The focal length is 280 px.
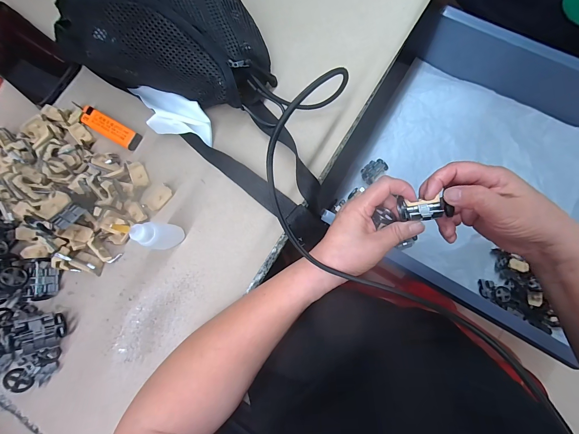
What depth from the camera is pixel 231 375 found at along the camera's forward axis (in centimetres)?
25.2

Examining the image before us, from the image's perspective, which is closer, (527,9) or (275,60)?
(275,60)

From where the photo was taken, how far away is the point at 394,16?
330 mm

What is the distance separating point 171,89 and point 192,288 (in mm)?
227

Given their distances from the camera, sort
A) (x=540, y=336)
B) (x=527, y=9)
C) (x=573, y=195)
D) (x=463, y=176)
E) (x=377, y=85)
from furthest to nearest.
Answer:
1. (x=573, y=195)
2. (x=527, y=9)
3. (x=540, y=336)
4. (x=377, y=85)
5. (x=463, y=176)

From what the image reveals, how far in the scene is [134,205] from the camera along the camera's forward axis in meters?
0.33

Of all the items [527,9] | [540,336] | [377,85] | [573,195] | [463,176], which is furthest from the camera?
[573,195]

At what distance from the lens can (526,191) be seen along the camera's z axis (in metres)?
0.24

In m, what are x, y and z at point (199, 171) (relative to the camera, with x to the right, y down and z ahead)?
(-0.106, -0.054, 0.335)

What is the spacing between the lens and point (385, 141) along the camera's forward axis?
1.883 feet

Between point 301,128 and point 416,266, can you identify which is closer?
point 301,128

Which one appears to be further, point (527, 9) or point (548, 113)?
point (548, 113)

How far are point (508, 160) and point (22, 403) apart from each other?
2.692ft

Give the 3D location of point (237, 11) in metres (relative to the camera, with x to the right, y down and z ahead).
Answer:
(-0.057, -0.222, 0.305)

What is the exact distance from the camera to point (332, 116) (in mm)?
321

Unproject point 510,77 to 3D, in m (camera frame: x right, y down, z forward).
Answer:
(0.401, -0.253, 0.513)

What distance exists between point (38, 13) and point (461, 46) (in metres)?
0.67

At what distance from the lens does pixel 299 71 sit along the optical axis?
335 millimetres

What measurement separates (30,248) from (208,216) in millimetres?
219

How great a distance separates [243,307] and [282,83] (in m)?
0.26

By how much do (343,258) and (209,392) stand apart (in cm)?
16.6

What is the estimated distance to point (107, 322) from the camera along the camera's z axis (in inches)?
12.80

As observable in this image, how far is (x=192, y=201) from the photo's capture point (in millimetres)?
328
